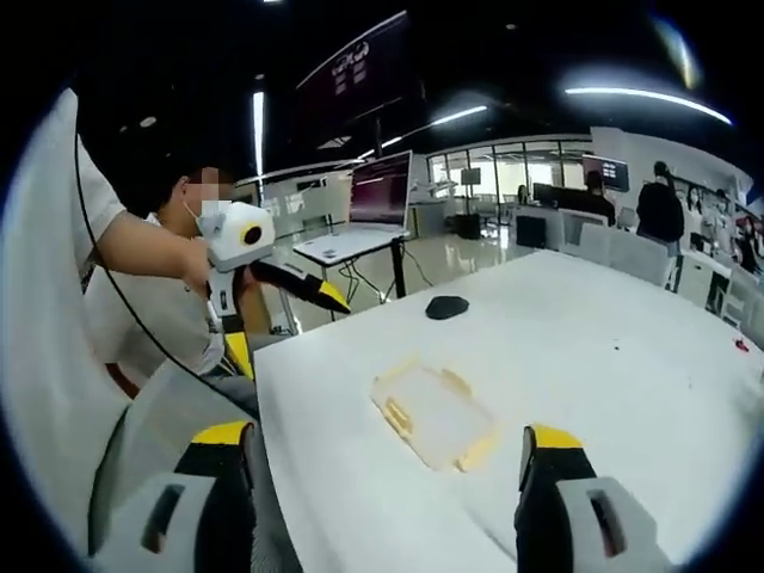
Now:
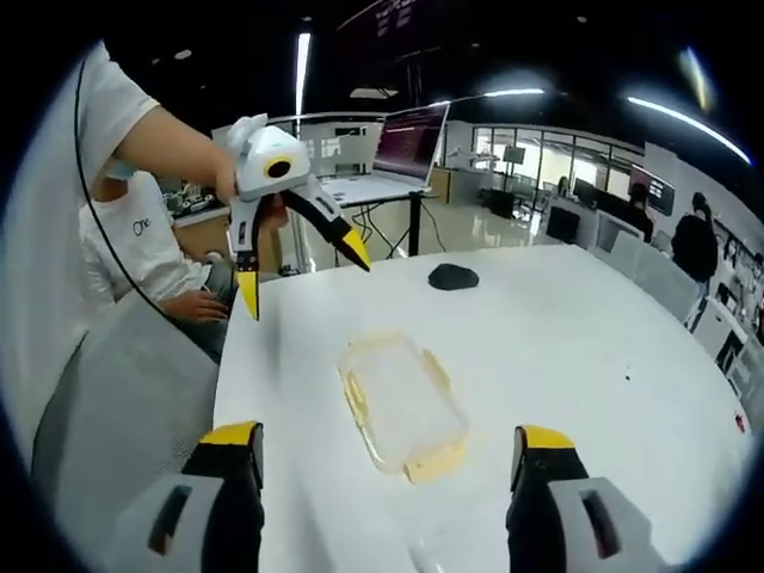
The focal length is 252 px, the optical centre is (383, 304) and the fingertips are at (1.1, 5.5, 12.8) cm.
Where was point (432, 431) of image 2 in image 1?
[466, 430]
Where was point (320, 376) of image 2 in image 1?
[357, 408]
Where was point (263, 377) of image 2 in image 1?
[303, 421]
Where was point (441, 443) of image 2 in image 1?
[476, 436]
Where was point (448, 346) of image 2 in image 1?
[461, 362]
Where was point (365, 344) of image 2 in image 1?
[391, 375]
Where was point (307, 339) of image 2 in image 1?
[335, 382]
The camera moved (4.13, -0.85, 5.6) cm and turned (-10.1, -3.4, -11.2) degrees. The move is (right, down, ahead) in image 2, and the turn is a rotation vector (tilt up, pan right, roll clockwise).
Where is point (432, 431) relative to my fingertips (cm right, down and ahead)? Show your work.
Match in image 1: (466, 430)
Lens distortion: too large to triangulate
Depth ~ 23.6 cm
Right of the camera ~ 5.1 cm
Down from the camera ~ 13.3 cm
From the fingertips = (right, down, depth) - fingertips = (5.1, 13.3, 23.6) - (1.1, 5.5, 12.8) = (4.0, 7.8, 10.8) cm
Is that point where the fingertips would close? no
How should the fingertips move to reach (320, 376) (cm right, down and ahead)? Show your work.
Match in image 1: (357, 408)
Lens distortion: small
With the camera's turn undone = (357, 408) rotated by (10.1, 3.4, 11.2) degrees = (359, 354)
Parallax in x = 359 - 320 = 39 px
Pixels from centre = 359 - 383 = -24 px
Depth = (focal length * move right - pixels from centre * move ahead) / parallax = (252 * 4.13 - (-24) * 5.6) / 39 = (1040.76 - (-134.4)) / 39 = 1175.16 / 39 = 30.1 cm
Right of the camera ~ -7.9 cm
Down from the camera ~ 9.0 cm
From the fingertips = (right, down, depth) - fingertips = (-7.9, 9.0, 30.1) - (1.1, 5.5, 12.8) = (-9.0, 3.5, 17.3) cm
Is that point where the fingertips would close? no
